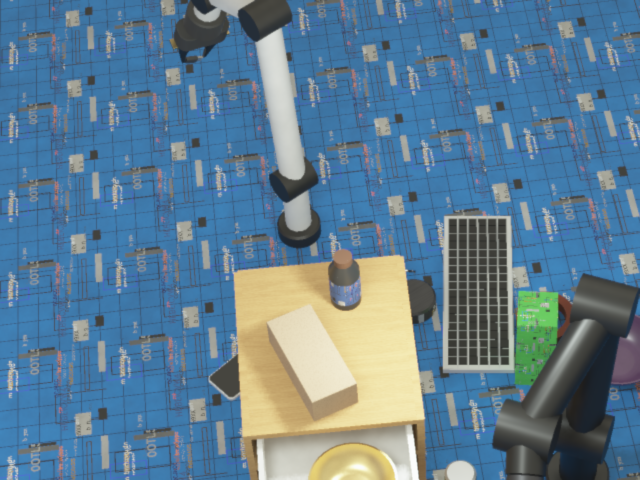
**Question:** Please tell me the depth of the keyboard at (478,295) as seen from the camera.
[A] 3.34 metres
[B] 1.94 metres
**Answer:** A

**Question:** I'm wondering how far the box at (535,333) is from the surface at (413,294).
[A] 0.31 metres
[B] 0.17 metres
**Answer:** A

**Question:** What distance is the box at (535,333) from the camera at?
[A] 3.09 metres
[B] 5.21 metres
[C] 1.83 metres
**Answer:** A

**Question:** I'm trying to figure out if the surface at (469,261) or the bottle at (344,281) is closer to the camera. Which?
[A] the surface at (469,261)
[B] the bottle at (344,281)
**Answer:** B

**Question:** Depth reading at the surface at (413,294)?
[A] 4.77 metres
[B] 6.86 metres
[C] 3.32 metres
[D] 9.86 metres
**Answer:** C

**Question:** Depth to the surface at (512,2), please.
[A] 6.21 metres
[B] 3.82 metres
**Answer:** B

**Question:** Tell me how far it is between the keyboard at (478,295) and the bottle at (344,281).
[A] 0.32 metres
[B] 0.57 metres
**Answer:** B

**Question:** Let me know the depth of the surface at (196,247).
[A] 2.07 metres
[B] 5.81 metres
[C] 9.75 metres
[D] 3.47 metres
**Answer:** D

